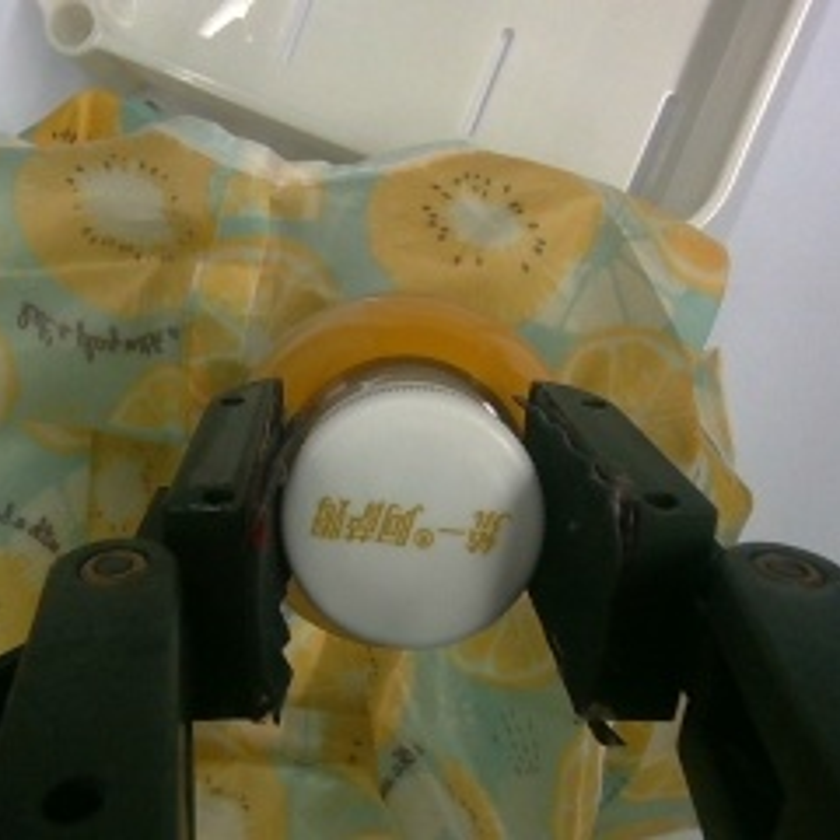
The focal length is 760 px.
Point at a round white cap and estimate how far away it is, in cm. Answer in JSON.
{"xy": [411, 509], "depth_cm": 9.0}
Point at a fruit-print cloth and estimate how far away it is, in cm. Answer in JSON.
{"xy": [54, 278], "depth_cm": 15.0}
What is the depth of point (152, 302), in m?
0.15
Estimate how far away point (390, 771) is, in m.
0.19
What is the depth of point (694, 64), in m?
0.24
